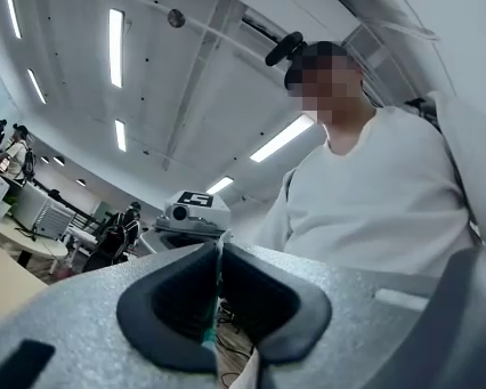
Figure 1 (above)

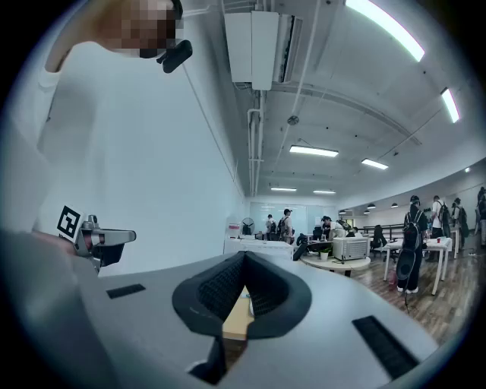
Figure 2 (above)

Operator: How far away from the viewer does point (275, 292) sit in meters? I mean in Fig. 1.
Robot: 0.07 meters.
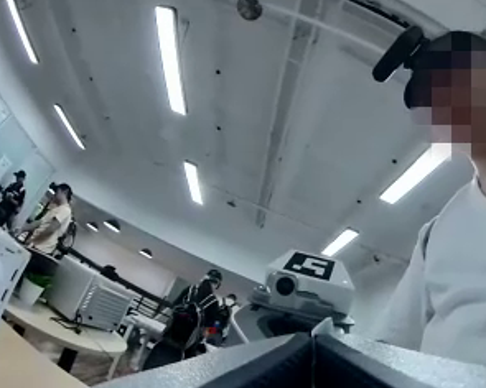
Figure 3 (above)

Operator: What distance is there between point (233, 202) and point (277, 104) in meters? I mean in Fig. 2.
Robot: 2.55 meters.
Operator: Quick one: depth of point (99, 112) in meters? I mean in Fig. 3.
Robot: 5.33 meters.
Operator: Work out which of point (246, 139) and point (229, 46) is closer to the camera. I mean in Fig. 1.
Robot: Point (229, 46).
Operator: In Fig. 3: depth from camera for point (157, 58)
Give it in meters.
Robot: 3.45 meters.
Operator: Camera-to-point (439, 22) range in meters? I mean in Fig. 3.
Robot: 1.07 meters.
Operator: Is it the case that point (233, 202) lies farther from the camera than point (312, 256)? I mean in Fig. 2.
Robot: Yep.
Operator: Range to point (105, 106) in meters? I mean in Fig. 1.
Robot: 3.27 meters.
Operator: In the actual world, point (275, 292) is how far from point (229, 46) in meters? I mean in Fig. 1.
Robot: 2.67 meters.
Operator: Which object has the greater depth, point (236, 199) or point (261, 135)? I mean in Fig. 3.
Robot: Point (236, 199).
